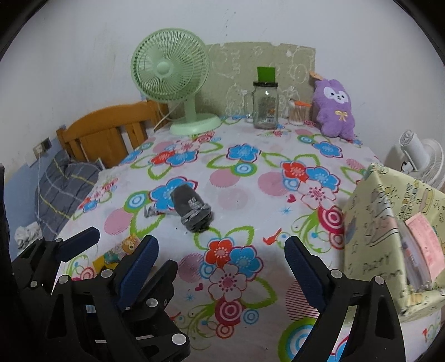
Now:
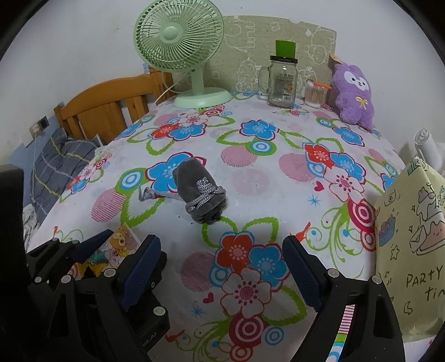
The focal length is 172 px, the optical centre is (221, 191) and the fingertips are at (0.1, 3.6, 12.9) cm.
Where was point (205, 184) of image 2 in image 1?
[194, 202]
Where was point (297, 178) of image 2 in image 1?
[272, 193]
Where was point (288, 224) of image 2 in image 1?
[261, 231]
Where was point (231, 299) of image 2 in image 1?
[216, 287]
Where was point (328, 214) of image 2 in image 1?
[298, 221]
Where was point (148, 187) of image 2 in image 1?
[151, 206]
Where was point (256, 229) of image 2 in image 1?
[236, 235]
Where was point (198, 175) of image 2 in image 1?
[189, 196]
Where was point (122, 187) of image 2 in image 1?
[129, 206]
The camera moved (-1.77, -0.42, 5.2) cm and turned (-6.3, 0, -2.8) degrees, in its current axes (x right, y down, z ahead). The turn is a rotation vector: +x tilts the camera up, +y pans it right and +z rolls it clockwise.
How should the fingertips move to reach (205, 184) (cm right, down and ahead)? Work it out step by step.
Match in image 1: (194, 202)
Lens distortion: small
Without the rotation = (194, 202) rotated by (6.3, 0, 2.8) degrees = (194, 182)
Disparity in x = 194 − 205 = -11 px
Pixels from centre = 194 − 221 = -27 px
Depth = (focal length × move right − pixels from centre × move ahead) ÷ disparity = (172 × (-1.77) − (-27) × 5.2) ÷ (-11) = (-304.44 − (-140.4)) ÷ (-11) = -164.04 ÷ (-11) = 14.9 cm
Right of the camera = (x − centre x) × depth ÷ focal length = (205 − 221) × 14.9 ÷ 172 = -1.4 cm
Down from the camera = (y − centre y) × depth ÷ focal length = (184 − 191) × 14.9 ÷ 172 = -0.6 cm
From the fingertips = (right, down, depth) − fingertips = (-1.4, -0.6, 14.9) − (0.1, 3.6, 12.9) = (-1.5, -4.2, 2.0) cm
Between the fingers? no
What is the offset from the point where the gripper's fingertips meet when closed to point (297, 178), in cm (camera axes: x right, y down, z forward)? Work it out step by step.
Match in image 1: (272, 193)
Lens distortion: too large to triangulate
Depth by eye ≈ 20.7 cm
Right of the camera ≈ 9.9 cm
Down from the camera ≈ -1.6 cm
From the fingertips = (right, down, depth) − fingertips = (9.9, -1.6, 20.7) − (0.1, 3.6, 12.9) = (9.8, -5.2, 7.8) cm
Between the fingers? no
